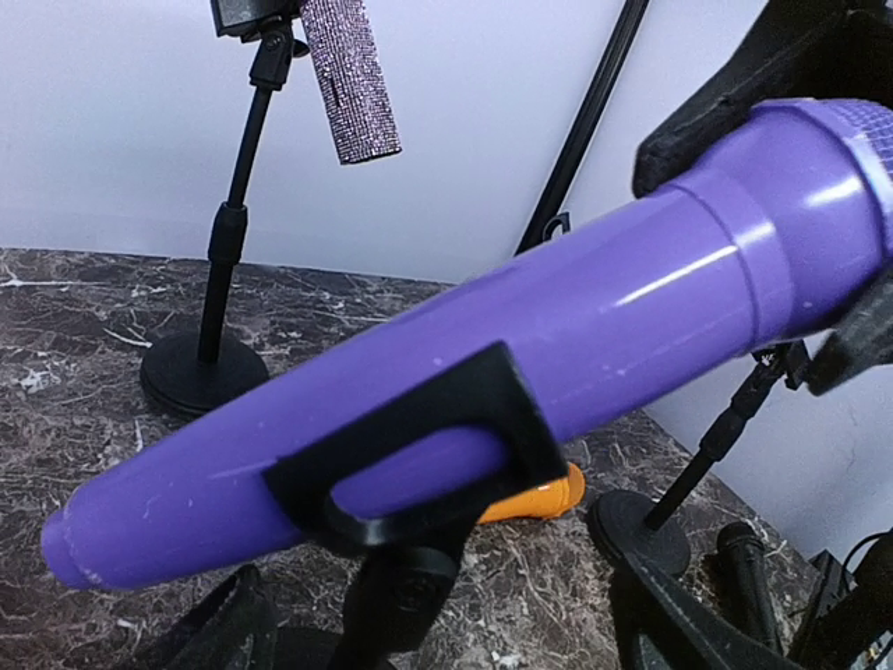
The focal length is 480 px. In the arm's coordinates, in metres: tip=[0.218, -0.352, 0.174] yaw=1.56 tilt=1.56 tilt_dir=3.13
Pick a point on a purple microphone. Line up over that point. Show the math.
Purple microphone: pixel (748, 251)
Where the gripper would land: (446, 591)
Gap right in the image ≈ 0.019 m
Gap up in the image ≈ 0.003 m
Image right, in the arm's axes = (cos(yaw), sin(yaw)) = (cos(1.56), sin(1.56)) = (0.011, 1.000)
Image up, in the arm's axes = (-sin(yaw), cos(yaw)) = (-1.000, 0.011)
Move = gap right × image right + gap up × image up = 0.019 × (0.011, 1.000) + 0.003 × (-1.000, 0.011) = (-0.003, 0.019) m
Goal = tip + move = (0.218, -0.352) + (-0.003, 0.019) = (0.215, -0.333) m
Length of the move = √((-0.003)² + 0.019²) = 0.019 m
Lined up already (within 0.02 m)? 0.019 < 0.02, so yes
